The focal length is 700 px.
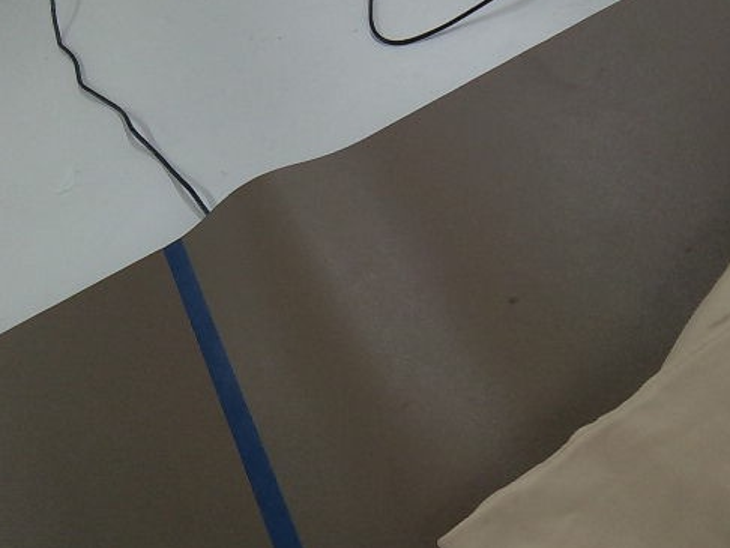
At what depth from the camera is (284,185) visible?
0.34m

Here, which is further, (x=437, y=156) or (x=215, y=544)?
(x=437, y=156)

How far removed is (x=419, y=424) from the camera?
26.4 centimetres

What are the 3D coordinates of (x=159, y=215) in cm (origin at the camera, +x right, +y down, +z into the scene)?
(-14.4, -4.1, 50.0)

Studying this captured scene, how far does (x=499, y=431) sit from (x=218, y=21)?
0.47 meters

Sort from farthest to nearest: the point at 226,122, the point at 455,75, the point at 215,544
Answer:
1. the point at 226,122
2. the point at 455,75
3. the point at 215,544

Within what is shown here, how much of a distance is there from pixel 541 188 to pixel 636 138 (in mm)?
48

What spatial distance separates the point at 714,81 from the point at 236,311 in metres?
0.24

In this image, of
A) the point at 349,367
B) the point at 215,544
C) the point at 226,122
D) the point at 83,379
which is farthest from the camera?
the point at 226,122

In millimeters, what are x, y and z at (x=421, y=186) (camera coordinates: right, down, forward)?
(26, -40, 321)

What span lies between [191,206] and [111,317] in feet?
0.60

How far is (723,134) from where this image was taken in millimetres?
294

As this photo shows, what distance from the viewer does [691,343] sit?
24.4 cm

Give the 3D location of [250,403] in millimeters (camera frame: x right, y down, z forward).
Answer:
(-47, 53, 287)

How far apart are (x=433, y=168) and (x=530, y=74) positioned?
7.0 cm

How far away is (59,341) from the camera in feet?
1.08

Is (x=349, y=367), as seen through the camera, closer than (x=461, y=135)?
Yes

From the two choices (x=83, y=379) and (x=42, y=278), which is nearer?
(x=83, y=379)

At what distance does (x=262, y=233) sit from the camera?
0.33 meters

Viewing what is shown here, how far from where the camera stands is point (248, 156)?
507 mm

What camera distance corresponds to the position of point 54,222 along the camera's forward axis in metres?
0.52

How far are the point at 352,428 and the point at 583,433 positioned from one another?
8.7 cm

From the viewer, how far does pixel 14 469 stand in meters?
0.30
